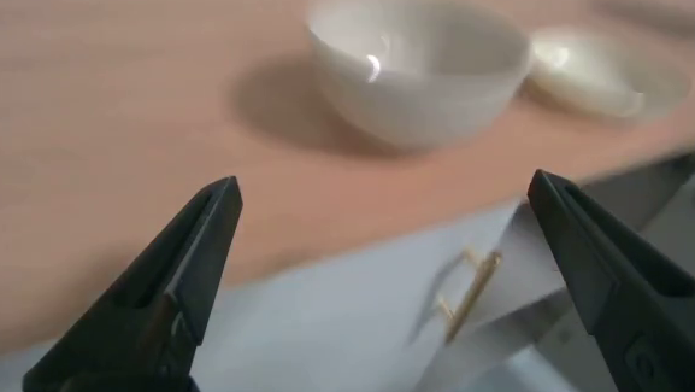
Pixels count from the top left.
[request] Which object lies further away from the lens, point (547, 286) or point (519, 331)?
[reply] point (519, 331)
[request] What's the camera's distance to point (649, 206), in cm?
[reply] 53.5 centimeters
[request] Can you tell how far point (594, 362) is from the camera, in cm?
[reply] 68.5 centimeters
[request] So how far away from us is point (512, 252) in this picture, in cm?
[reply] 61.4 centimeters
[request] Need depth of point (671, 214) from the camera. (in cm)
[reply] 51.0 centimeters
